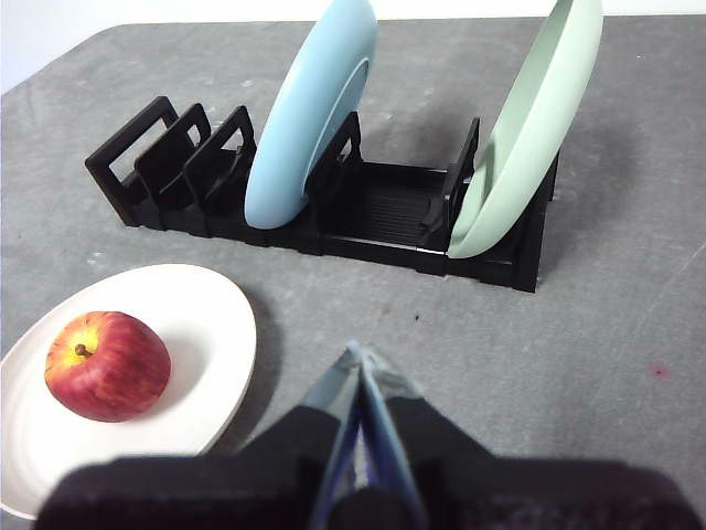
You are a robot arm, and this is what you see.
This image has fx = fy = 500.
Query: Can the hand, opened 4 centimeters, get around the apple? Return a boolean.
Result: False
Query: Which of these is closer to the viewer: the plate at (194, 308) or the apple?
Result: The apple.
